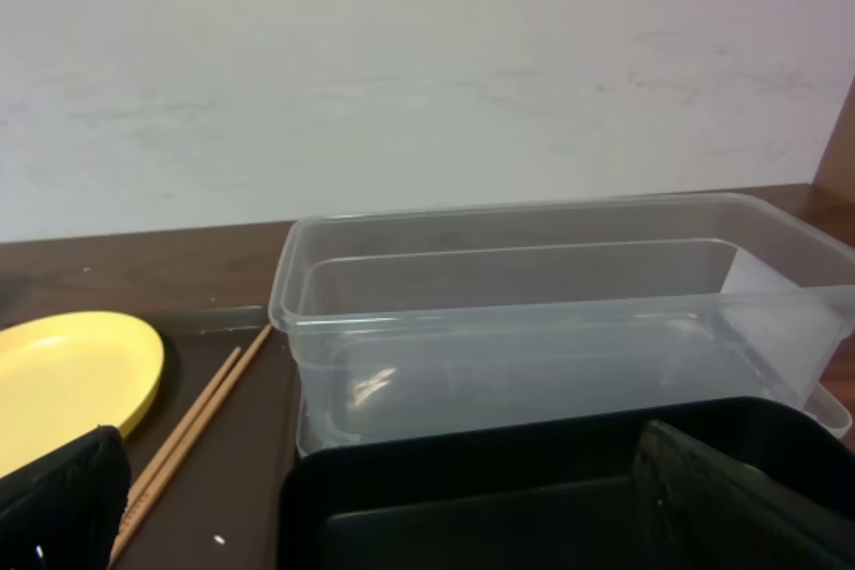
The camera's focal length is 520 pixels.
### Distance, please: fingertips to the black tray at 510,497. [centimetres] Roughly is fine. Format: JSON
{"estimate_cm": 20}

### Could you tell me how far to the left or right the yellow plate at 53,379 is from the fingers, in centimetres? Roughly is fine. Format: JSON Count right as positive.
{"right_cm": -24}

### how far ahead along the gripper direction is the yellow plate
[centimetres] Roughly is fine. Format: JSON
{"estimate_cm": 25}

